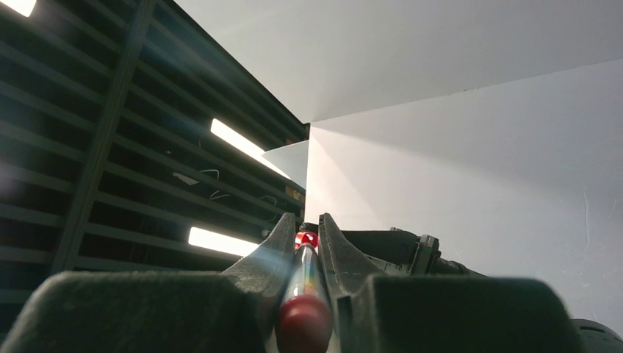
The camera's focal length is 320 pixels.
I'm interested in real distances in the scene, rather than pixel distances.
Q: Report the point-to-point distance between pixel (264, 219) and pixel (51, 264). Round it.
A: 1.5 m
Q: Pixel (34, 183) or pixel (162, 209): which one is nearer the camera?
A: pixel (34, 183)
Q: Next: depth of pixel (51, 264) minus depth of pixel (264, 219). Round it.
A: -1.3 m
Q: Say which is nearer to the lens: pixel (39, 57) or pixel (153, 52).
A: pixel (39, 57)
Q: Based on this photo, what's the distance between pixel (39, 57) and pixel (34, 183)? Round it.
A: 0.6 m
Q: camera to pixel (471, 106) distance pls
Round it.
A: 0.7 m
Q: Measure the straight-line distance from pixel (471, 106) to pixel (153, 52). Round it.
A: 1.8 m
